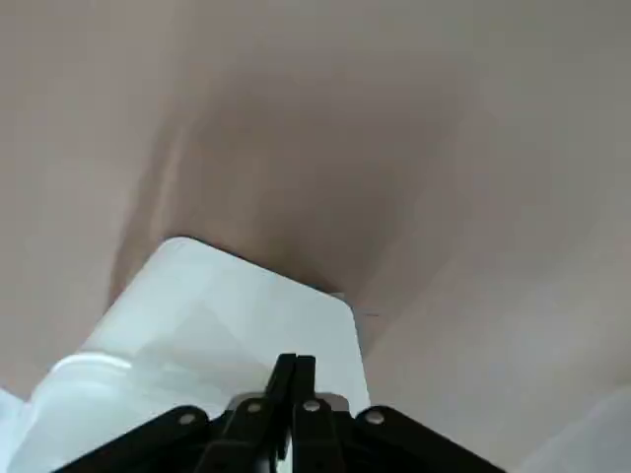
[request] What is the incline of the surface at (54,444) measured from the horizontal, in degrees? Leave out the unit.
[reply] 65
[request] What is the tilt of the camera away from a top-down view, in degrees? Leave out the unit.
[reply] 31
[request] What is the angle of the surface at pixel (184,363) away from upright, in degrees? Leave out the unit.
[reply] 6
